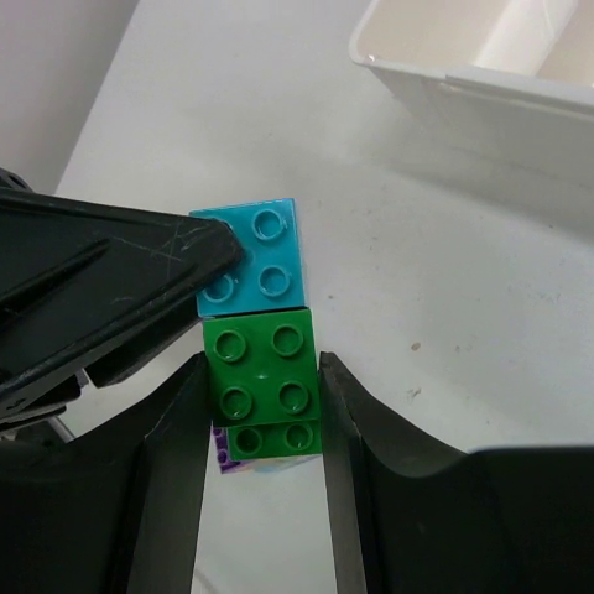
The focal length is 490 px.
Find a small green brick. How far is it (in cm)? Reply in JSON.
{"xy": [261, 355], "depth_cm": 13.5}
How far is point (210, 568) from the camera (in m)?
0.335
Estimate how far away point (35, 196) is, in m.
0.132
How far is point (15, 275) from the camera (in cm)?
13.4
